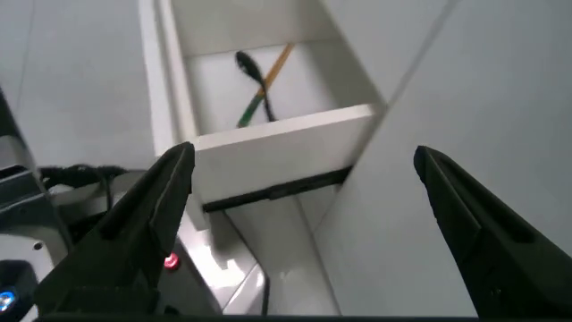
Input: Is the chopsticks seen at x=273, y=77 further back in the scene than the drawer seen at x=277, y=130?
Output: Yes
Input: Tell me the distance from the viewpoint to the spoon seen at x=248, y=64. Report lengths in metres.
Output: 0.521 metres
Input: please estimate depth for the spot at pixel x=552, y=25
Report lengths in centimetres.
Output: 15.7 centimetres
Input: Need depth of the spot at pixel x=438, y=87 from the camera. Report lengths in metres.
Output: 0.239 metres
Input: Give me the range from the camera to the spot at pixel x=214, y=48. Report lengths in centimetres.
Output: 52.7 centimetres
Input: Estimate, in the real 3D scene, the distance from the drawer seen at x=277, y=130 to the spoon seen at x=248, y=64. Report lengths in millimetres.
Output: 270 millimetres
